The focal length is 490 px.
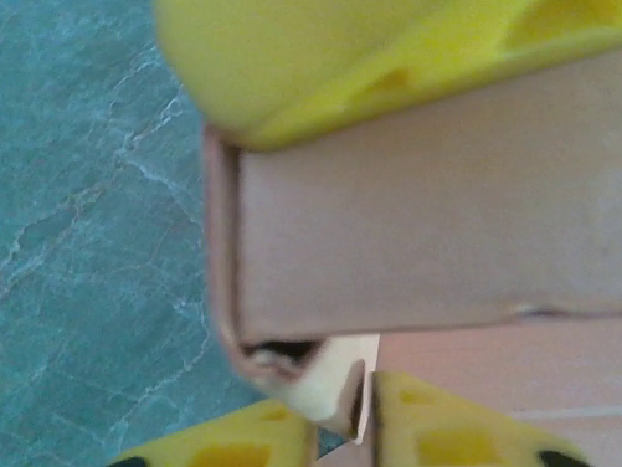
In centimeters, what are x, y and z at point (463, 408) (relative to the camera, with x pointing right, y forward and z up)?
(2.4, 7.7, -2.8)

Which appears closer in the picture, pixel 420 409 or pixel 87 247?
pixel 420 409

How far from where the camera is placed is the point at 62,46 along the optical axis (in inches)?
6.58

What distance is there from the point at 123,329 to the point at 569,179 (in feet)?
0.385

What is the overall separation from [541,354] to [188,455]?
103mm

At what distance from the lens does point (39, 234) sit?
138mm

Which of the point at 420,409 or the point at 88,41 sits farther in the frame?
the point at 88,41

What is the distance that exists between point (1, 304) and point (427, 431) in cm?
11.3

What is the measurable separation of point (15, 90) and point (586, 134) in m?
0.171

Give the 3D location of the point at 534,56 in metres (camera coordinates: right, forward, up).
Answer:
(0.017, 0.037, 0.014)

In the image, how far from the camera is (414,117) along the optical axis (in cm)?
4.1

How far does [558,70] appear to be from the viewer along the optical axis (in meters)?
0.038

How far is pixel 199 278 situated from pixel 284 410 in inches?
2.53

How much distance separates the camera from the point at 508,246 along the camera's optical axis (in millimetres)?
41

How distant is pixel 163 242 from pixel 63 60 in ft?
0.253

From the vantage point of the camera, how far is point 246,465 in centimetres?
7.3

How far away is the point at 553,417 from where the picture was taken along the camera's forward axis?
0.126m

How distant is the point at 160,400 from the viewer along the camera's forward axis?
0.402 feet

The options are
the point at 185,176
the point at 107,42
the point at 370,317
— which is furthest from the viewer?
the point at 107,42

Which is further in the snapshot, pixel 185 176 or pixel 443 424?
pixel 185 176

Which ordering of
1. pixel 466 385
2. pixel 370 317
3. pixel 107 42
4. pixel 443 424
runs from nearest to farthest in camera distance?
pixel 370 317 → pixel 443 424 → pixel 466 385 → pixel 107 42

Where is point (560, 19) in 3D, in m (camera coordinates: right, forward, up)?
(0.019, 0.035, 0.016)

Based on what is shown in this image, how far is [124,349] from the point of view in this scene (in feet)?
0.416
